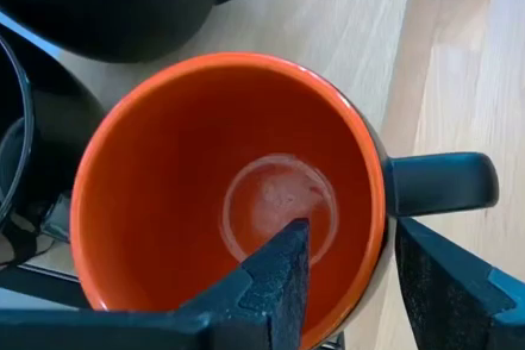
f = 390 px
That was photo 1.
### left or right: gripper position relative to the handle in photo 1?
left

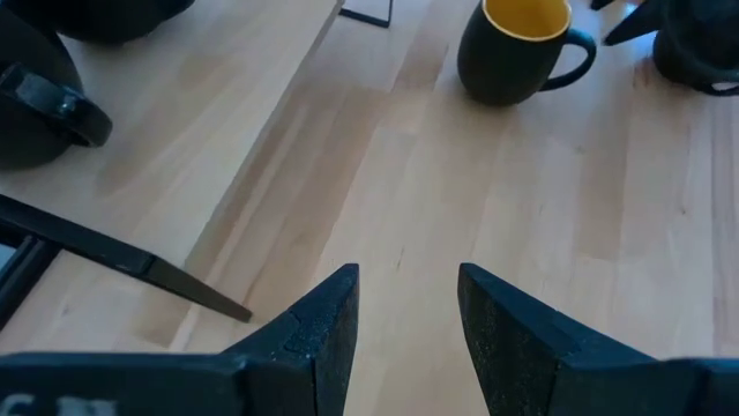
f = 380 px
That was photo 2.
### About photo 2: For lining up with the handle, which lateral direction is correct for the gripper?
left

